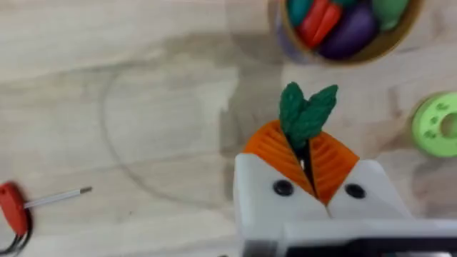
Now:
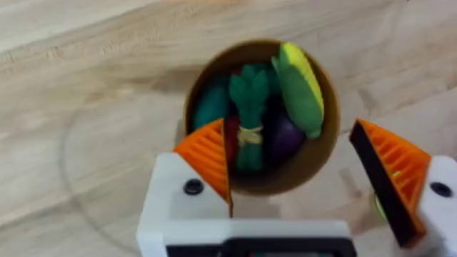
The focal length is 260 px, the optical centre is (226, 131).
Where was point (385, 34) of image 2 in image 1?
out of view
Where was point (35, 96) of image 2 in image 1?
out of view
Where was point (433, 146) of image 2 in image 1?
out of view
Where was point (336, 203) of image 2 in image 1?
[376, 117]
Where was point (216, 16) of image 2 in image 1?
out of view
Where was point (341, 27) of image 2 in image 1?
out of view
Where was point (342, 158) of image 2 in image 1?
[393, 79]
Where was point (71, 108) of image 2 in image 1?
out of view
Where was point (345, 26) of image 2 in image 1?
out of view
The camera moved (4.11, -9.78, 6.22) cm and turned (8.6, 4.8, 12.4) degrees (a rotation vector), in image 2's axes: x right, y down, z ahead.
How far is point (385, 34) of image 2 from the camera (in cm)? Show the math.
Match in image 1: out of view, so can't triangulate
Depth ≈ 35.7 cm
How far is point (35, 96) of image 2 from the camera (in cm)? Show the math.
Match in image 1: out of view, so can't triangulate
Depth ≈ 30.2 cm
